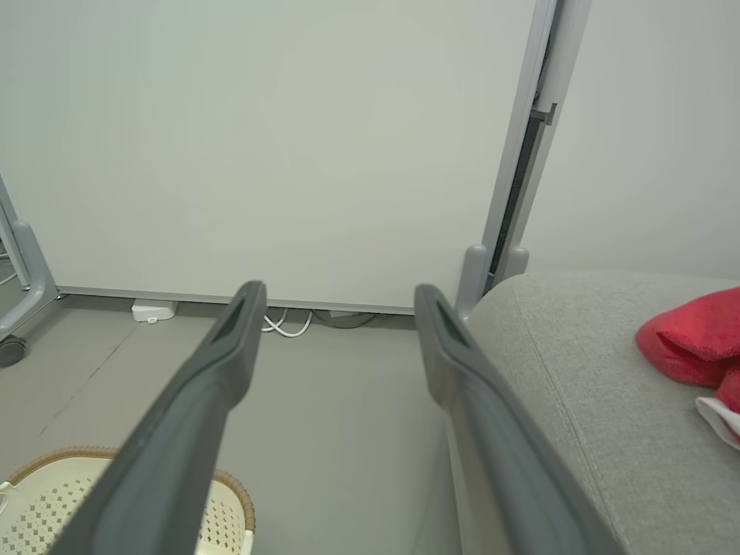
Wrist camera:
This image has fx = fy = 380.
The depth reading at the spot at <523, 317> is 40.7 centimetres.
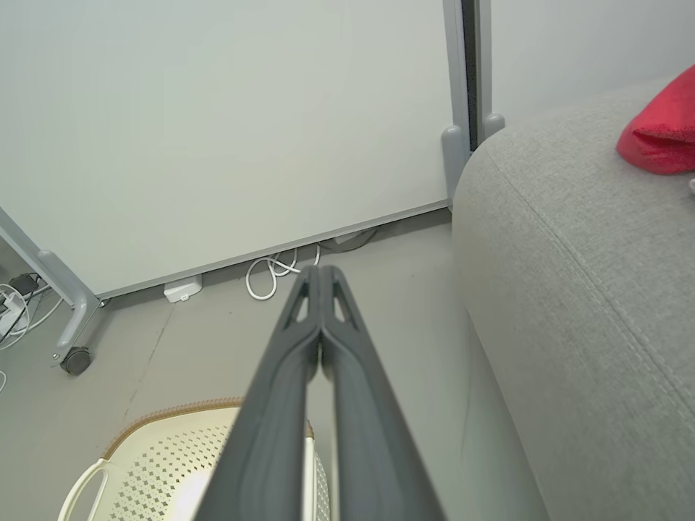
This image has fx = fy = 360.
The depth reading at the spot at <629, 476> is 19.2 centimetres.
